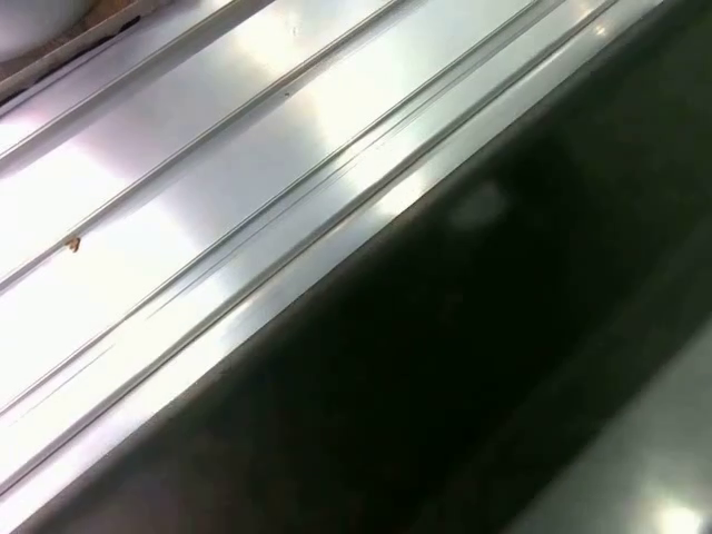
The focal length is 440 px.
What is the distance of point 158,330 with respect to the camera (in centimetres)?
18.0

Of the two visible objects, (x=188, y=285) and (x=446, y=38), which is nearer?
(x=188, y=285)

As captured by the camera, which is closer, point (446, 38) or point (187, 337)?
point (187, 337)

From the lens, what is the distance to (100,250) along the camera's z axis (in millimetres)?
180

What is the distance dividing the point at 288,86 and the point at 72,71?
0.090 metres

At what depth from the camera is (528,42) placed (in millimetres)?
208

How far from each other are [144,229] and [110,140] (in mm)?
40

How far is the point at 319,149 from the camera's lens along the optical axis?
194 mm

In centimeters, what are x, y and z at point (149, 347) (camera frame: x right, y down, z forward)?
(-8.5, 3.1, 18.0)

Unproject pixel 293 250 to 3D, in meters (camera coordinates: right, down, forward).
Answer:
(-0.027, -0.009, 0.189)

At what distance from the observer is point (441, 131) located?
200 mm

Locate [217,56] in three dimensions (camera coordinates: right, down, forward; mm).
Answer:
(-61, -95, 192)

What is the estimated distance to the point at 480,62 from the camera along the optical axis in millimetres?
205

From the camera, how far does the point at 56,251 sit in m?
0.178

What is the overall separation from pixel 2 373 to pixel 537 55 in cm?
27.1

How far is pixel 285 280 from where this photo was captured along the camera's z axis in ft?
0.616

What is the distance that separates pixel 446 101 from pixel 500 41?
0.041m

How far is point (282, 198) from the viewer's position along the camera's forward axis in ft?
0.624

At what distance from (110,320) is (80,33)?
0.386 feet

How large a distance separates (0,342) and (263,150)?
130mm
